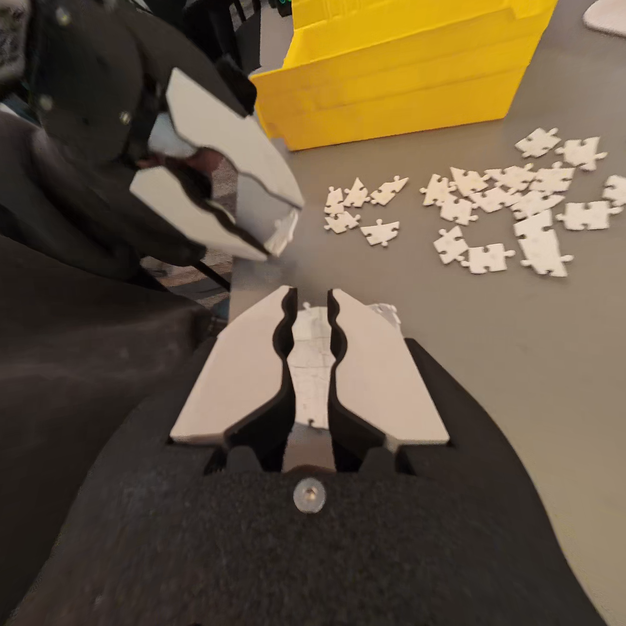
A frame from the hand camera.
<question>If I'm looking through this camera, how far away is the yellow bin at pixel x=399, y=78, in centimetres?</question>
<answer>The camera is 27 cm from the yellow bin at pixel x=399, y=78.</answer>
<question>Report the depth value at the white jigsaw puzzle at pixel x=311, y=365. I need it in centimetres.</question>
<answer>25 cm from the camera.</answer>
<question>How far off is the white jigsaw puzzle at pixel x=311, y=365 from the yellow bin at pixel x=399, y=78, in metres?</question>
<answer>I get 0.30 m.</answer>
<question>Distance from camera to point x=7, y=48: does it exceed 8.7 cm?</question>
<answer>Yes</answer>
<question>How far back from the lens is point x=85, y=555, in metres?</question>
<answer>0.04 m.</answer>
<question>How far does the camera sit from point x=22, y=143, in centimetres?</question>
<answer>The camera is 24 cm from point x=22, y=143.</answer>
